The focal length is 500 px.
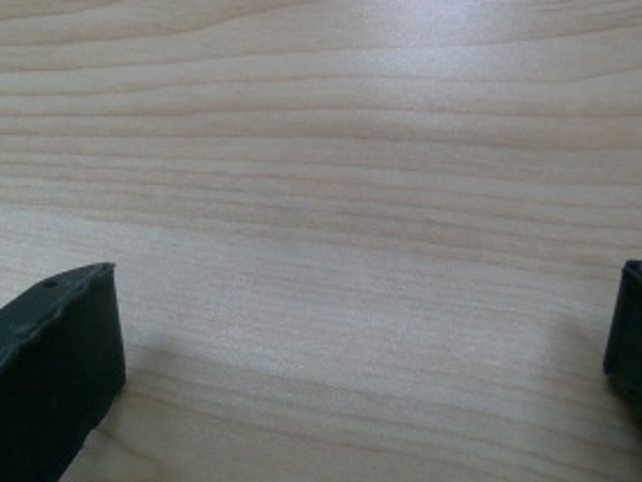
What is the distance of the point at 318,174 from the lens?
0.401ft

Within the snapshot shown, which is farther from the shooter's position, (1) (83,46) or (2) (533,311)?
(1) (83,46)

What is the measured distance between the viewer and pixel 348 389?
9.9cm

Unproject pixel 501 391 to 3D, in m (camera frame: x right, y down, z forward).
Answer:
(0.036, 0.030, 0.098)

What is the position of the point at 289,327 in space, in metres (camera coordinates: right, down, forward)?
(-0.007, 0.018, 0.105)

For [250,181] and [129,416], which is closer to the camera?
[129,416]

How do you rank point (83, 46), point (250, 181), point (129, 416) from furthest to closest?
point (83, 46) > point (250, 181) > point (129, 416)

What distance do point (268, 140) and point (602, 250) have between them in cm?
8.3

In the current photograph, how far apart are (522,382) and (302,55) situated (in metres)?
0.102

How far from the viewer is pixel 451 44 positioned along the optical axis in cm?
14.2

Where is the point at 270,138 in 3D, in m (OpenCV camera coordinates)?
(-0.013, -0.026, 0.128)

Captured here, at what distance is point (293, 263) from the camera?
11.2 cm

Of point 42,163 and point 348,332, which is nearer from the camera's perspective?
point 348,332

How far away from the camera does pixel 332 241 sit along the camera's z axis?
0.114 metres

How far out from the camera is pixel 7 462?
0.193ft

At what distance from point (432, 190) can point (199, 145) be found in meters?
0.060

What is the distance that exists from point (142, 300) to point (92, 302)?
33 mm

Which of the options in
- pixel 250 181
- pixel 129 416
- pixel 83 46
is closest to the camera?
pixel 129 416

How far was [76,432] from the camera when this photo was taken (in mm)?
73

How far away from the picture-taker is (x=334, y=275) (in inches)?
4.34

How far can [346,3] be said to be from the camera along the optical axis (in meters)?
0.151

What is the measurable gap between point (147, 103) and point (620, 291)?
11.9cm

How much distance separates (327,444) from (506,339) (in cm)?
4.2
